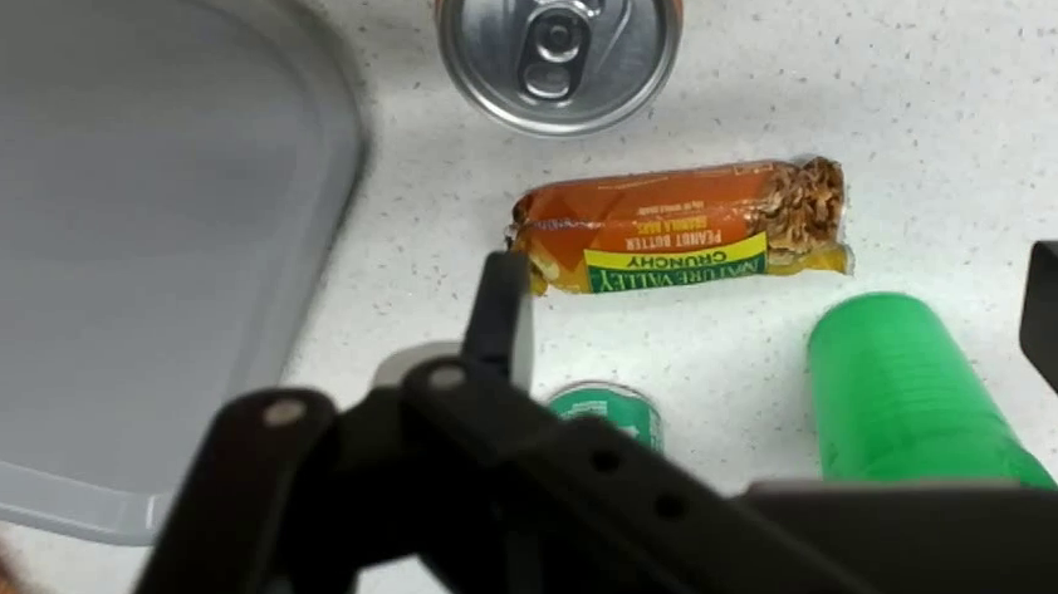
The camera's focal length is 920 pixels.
Tell me: the orange can or the green cup, which is nearer the camera?
orange can

Tell me how far into the scene the wrapped granola bar sits, measured from the camera. (Unit: inches) Roughly is fine.
13

how long the wrapped granola bar in real life
(Unit: inches) Roughly is fine.
5

Does the wrapped granola bar measure wider than 4 in across? Answer yes or no.
No.

